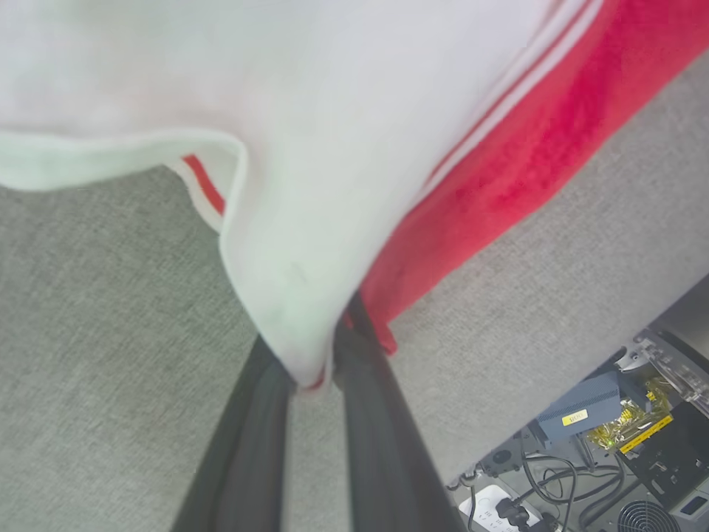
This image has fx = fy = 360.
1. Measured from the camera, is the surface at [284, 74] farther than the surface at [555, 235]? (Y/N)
N
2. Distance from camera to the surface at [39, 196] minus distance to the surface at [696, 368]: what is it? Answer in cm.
approximately -23.4 cm
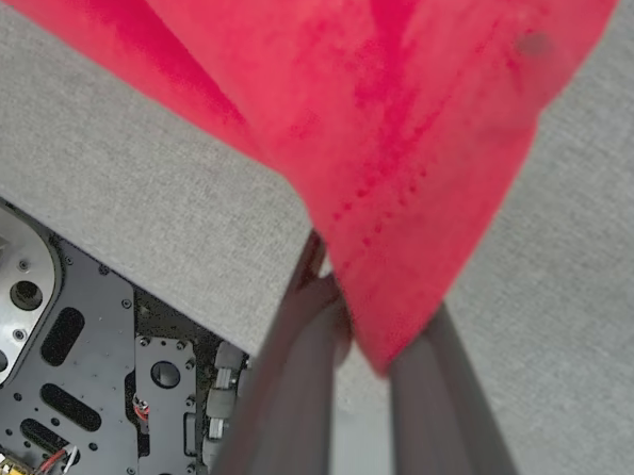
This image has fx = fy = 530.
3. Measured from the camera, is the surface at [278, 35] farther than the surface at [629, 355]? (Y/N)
N
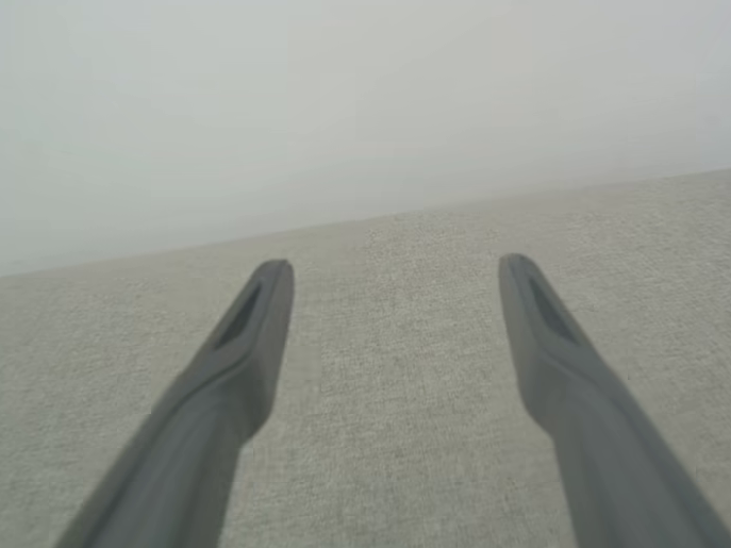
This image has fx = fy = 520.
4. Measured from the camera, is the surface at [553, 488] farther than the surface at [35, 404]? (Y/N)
N
